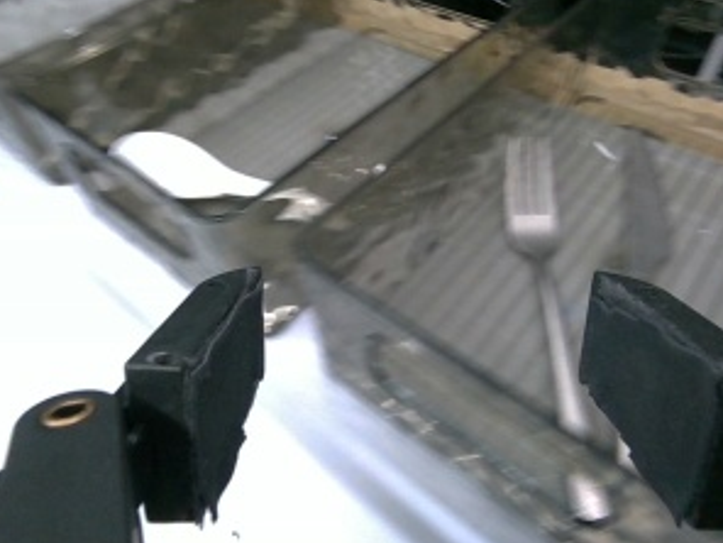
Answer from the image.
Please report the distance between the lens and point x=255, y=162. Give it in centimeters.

31.7cm

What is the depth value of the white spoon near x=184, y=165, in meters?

0.296m

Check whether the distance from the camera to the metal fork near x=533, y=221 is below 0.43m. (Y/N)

Y

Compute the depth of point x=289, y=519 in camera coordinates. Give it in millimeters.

189mm

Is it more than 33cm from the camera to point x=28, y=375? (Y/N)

N

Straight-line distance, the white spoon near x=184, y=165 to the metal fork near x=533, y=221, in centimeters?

19.0cm

